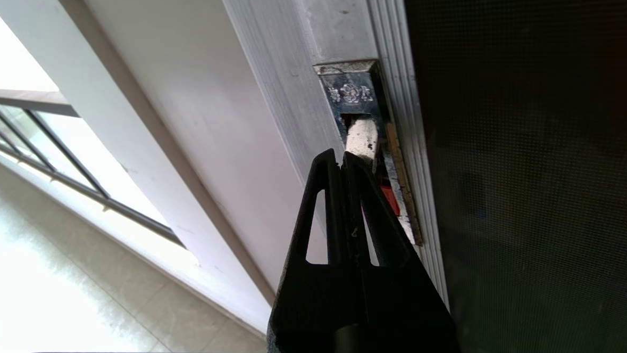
Question: From where this photo was taken, how far away is pixel column 109, row 209 in feet?
Answer: 6.8 feet

Question: Does pixel column 129, row 64 appear deeper in the image than pixel column 158, row 292? True or false?
Answer: False

Question: Pixel column 155, row 304 is how far from the camera in feet?
Answer: 6.8 feet

